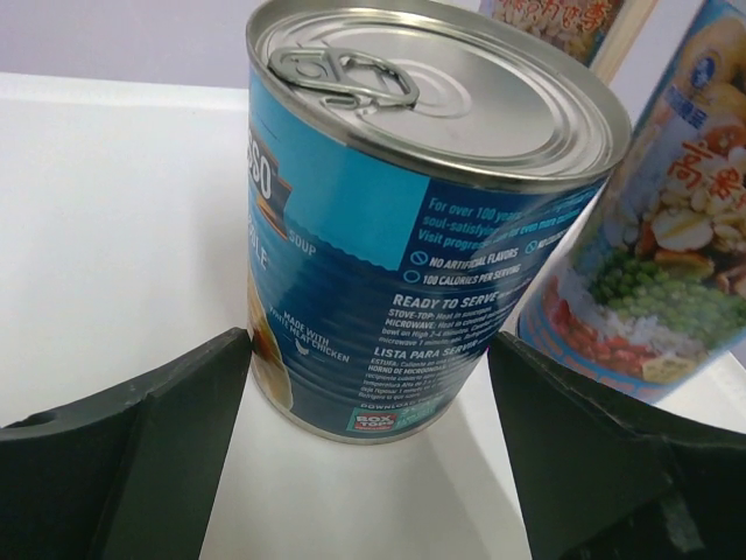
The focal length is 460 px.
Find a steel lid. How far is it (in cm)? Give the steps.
Position in the image: (438, 90)
Edge pixels: (247, 28), (625, 150)
Size in pixels = √((625 − 247)² + (150 − 28)²) = 397 px
Actual size ≈ 8.3 cm
Depth = focal length × actual size / size in pixels = 460 × 8.3 / 397 = 9.6 cm
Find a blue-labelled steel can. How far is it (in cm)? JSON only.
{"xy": [431, 145], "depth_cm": 8.0}
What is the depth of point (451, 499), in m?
0.144
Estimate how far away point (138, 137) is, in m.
0.220
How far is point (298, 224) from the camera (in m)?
0.093
